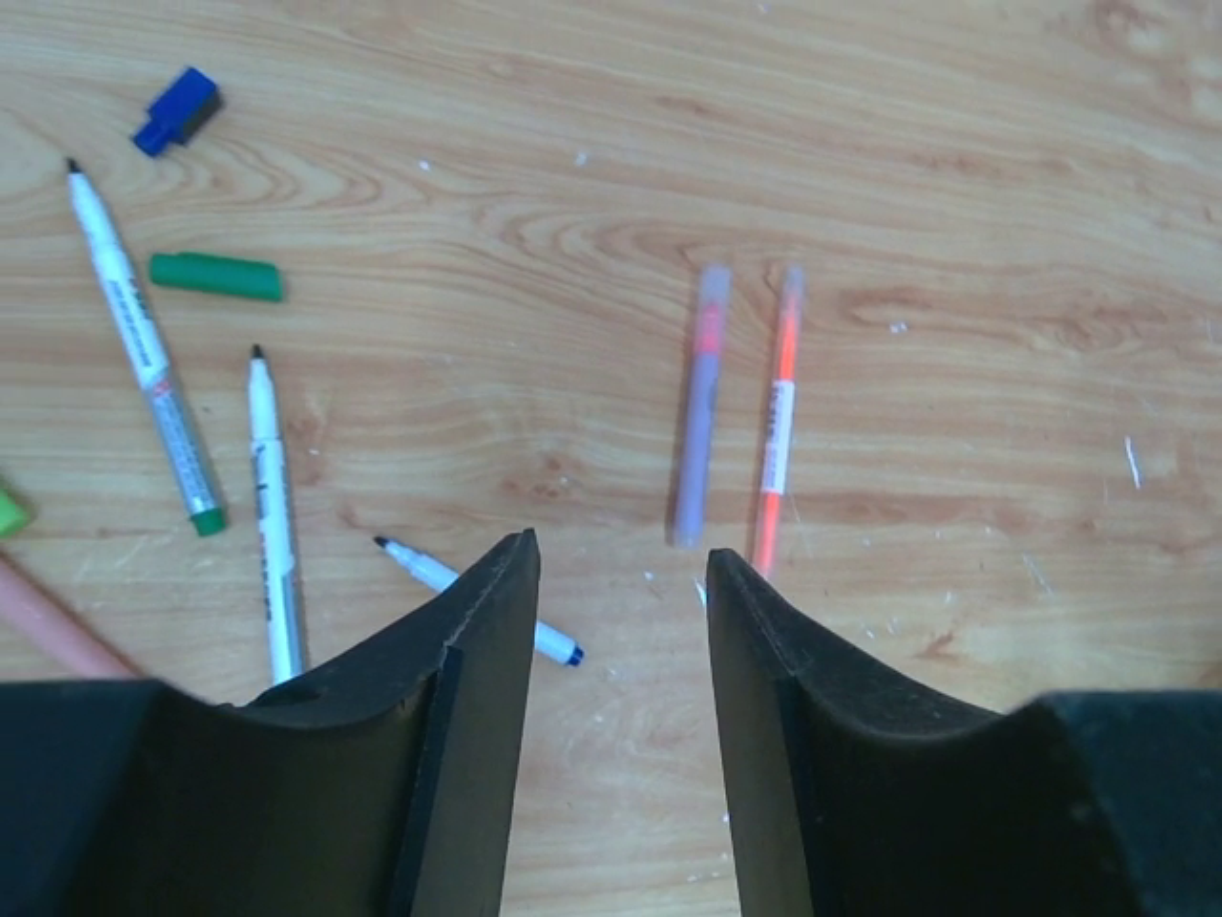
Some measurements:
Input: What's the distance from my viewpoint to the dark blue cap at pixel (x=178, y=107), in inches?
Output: 10.0 in from the camera.
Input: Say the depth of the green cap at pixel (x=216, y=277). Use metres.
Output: It's roughly 0.255 m from the lens.
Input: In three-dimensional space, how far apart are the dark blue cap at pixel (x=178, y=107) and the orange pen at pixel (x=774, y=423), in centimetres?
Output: About 25.0 cm apart.
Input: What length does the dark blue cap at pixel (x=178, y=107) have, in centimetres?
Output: Approximately 3.4 cm.
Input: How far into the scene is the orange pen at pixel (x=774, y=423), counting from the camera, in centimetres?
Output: Depth: 31.8 cm.
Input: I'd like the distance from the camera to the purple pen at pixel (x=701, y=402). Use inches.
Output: I'd say 12.0 in.
